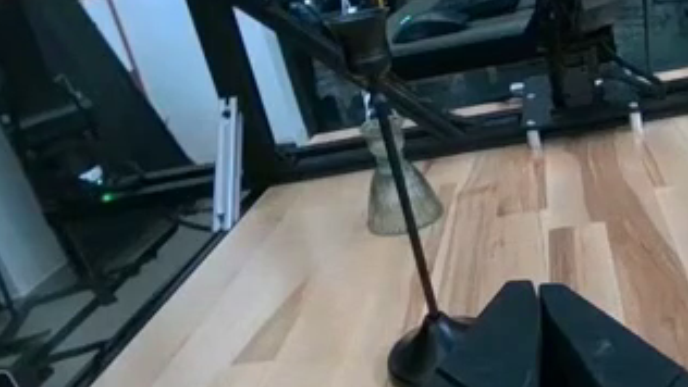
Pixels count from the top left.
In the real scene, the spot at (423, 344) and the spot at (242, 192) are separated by 0.445 m, point to point.
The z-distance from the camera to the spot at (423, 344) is 0.409 m.
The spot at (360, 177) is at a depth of 0.781 m.
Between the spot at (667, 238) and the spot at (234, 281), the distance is 0.356 m.
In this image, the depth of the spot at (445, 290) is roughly 0.500 m.
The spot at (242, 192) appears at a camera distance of 0.817 m.
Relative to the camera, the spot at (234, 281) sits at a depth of 0.624 m.
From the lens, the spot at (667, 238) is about 0.470 m away.
